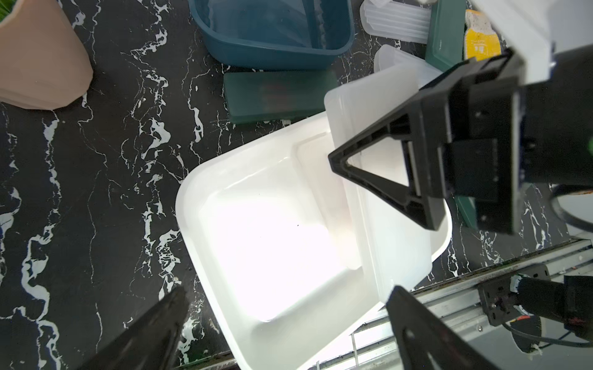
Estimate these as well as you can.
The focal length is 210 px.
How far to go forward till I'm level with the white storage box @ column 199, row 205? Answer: About 18 cm.
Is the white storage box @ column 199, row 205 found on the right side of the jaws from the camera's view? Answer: Nope.
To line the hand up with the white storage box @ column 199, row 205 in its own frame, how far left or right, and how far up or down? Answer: Left 12 cm, down 7 cm.
